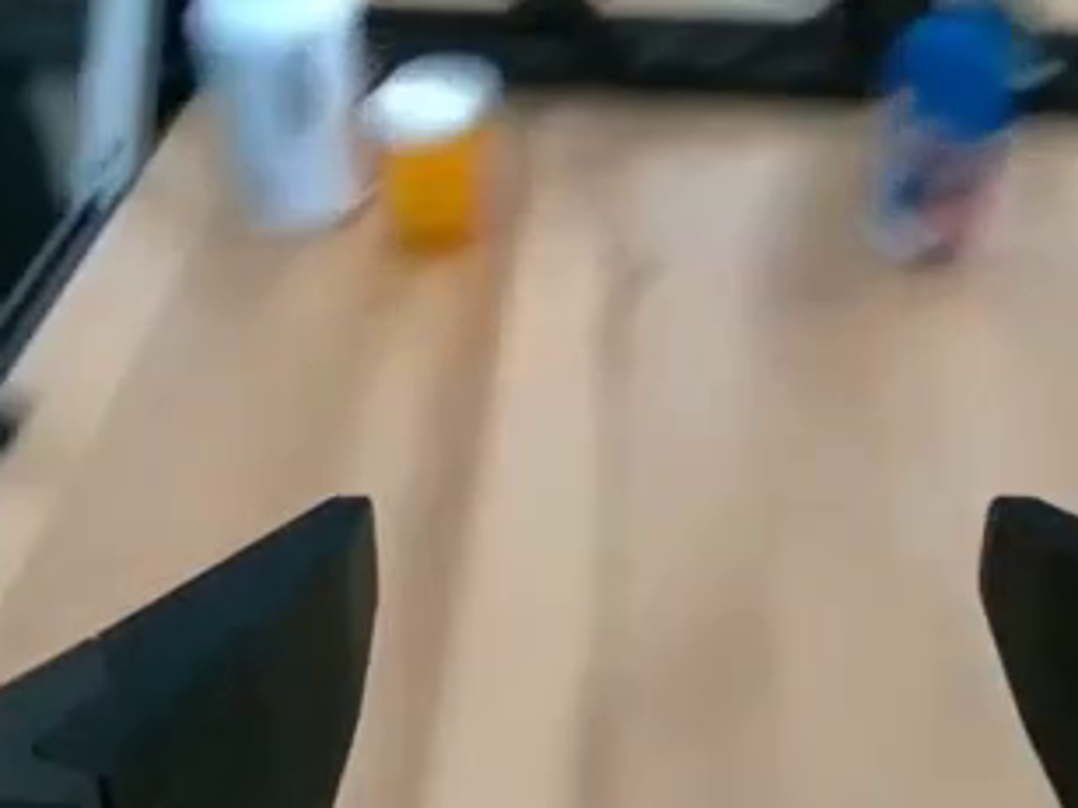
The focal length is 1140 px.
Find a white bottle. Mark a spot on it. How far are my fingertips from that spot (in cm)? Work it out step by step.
Where the fingertips would meet: pixel (679, 537), depth ≈ 10.9 cm
White bottle: pixel (271, 22), depth ≈ 43.3 cm
Ahead = object depth − fingertip depth = 43.3 − 10.9 = 32.4 cm
Right of the fingertips ≈ -12.4 cm
Down from the fingertips ≈ -14.2 cm
Total distance = √(ahead² + right² + down²) = √(32.4² + (-12.4)² + (-14.2)²) = 37.5 cm
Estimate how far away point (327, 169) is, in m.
0.476
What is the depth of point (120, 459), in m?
0.387
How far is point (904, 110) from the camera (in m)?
0.452
